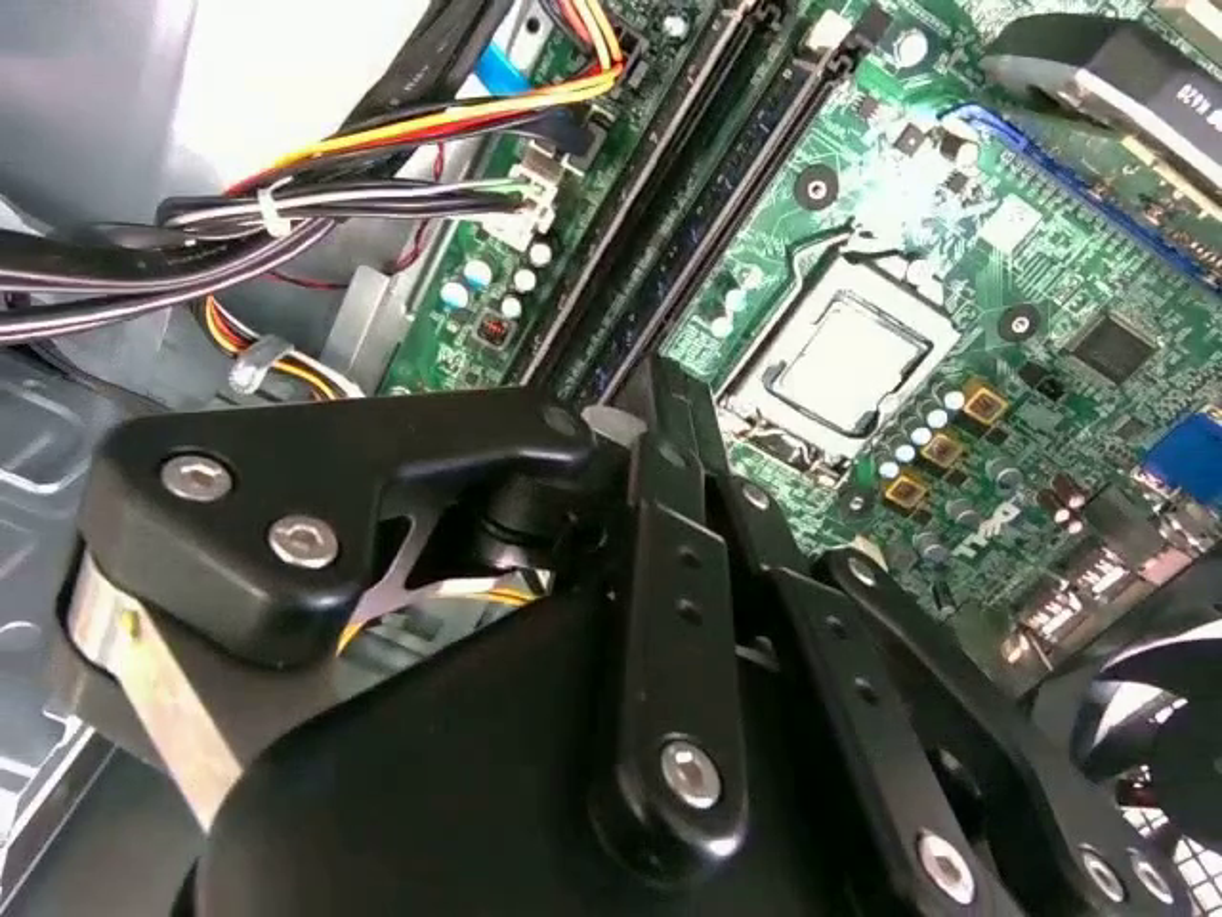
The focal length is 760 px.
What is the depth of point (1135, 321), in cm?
22.1
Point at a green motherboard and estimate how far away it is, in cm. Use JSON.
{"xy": [1079, 339], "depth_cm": 22.3}
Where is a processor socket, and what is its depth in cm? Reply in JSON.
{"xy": [854, 342], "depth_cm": 22.2}
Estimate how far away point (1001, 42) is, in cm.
15.8
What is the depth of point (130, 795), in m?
0.208
